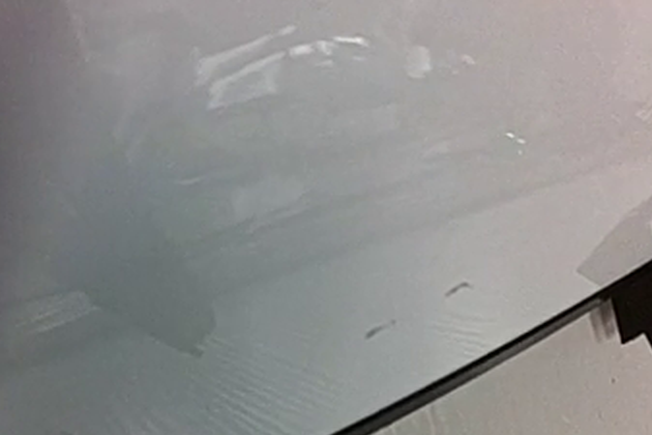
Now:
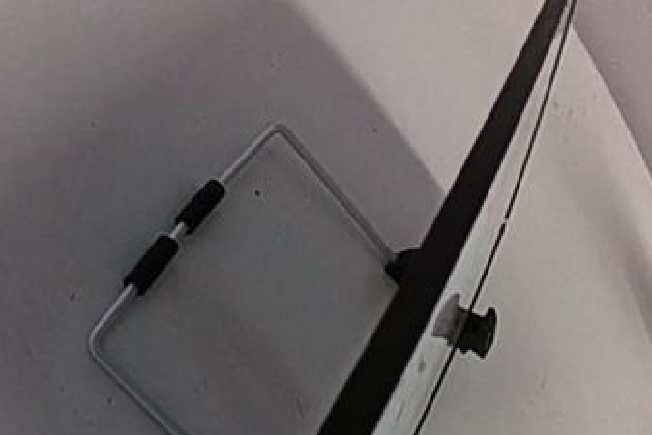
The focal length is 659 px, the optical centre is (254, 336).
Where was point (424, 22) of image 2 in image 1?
out of view
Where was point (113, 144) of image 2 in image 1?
out of view
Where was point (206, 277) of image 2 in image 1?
out of view
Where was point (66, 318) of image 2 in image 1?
out of view
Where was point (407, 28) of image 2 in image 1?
out of view
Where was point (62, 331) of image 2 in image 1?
out of view
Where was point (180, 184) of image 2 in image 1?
out of view
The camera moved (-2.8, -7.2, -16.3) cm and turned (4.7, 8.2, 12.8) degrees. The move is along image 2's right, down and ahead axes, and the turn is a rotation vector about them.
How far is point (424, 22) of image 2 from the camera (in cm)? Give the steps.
In image 1: out of view, so can't triangulate
Estimated depth ≈ 43.0 cm
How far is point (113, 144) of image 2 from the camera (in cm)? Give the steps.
In image 1: out of view, so can't triangulate
Estimated depth ≈ 27.5 cm
